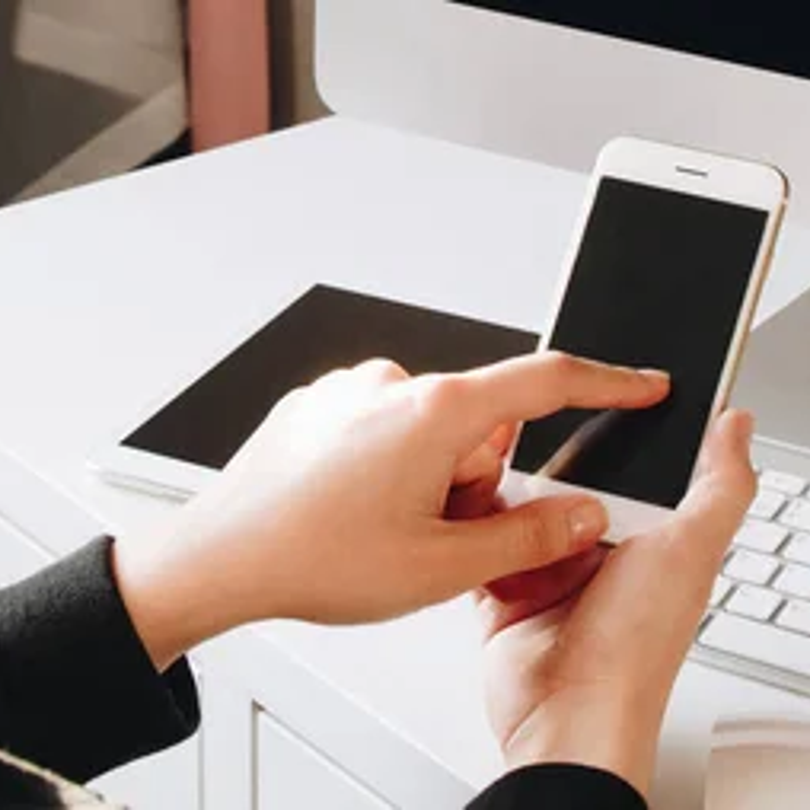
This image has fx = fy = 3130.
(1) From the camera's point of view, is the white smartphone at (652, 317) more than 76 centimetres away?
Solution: yes
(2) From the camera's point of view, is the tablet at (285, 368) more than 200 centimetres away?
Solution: no
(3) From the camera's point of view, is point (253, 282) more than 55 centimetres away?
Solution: yes
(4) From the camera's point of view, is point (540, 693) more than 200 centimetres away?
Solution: no
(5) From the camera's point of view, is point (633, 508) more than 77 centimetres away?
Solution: yes
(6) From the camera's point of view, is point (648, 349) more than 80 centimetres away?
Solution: yes
